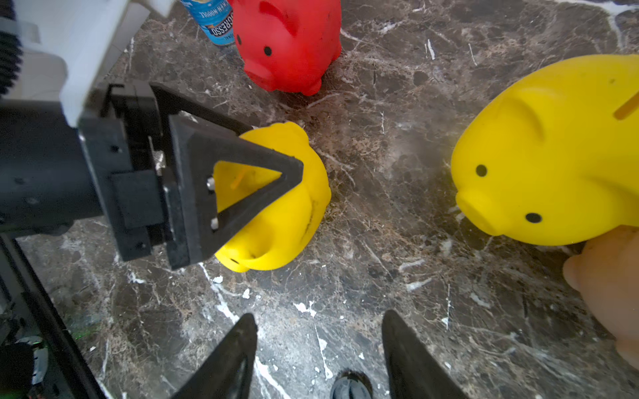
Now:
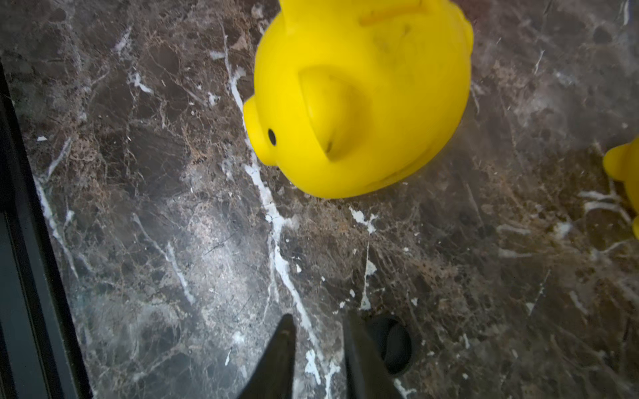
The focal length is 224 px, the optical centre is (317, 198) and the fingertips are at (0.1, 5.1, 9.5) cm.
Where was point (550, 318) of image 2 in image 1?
[463, 323]
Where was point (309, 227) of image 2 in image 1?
[272, 332]
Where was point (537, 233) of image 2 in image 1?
[429, 259]
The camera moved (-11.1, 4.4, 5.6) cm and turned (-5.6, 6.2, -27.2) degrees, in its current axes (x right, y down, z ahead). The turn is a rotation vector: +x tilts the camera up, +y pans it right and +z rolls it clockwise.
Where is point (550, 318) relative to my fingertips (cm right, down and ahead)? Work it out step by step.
In image 1: (463, 323)
Lens distortion: small
With the camera's turn undone = (463, 323) rotated by (5.6, -6.2, 27.2) degrees = (365, 333)
Parallax in x = 365 - 550 = -185 px
Pixels from centre = 365 - 317 = 48 px
Depth = (focal length · move right - pixels from centre · move ahead) / parallax = (224 · (-11.1) - 48 · 5.6) / (-185) = (-2486.4 - 268.8) / (-185) = -2755.2 / (-185) = 14.9 cm
Right of the camera ≈ 15.5 cm
Down from the camera ≈ 7.5 cm
From the fingertips = (right, down, depth) - fingertips = (15.5, 7.5, 14.9) - (0.1, 5.1, 9.5) = (15.4, 2.4, 5.4) cm
Between the fingers? no
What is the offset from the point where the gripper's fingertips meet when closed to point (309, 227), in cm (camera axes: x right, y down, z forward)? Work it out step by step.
In image 1: (272, 332)
Lens distortion: small
With the camera's turn undone = (272, 332) rotated by (5.6, -6.2, 27.2) degrees = (198, 269)
Parallax in x = 198 - 309 = -111 px
Pixels from centre = 198 - 317 = -119 px
Depth = (focal length · move right - pixels from centre · move ahead) / parallax = (224 · (-11.1) - (-119) · 5.6) / (-111) = (-2486.4 - (-666.4)) / (-111) = -1820 / (-111) = 16.4 cm
Right of the camera = (x - centre x) · depth / focal length = (309 - 317) · 16.4 / 224 = -0.6 cm
Down from the camera = (y - centre y) · depth / focal length = (227 - 198) · 16.4 / 224 = 2.1 cm
From the fingertips = (right, down, depth) - fingertips = (-0.6, 2.1, 16.4) - (0.1, 5.1, 9.5) = (-0.7, -3.0, 6.9) cm
Between the fingers? no
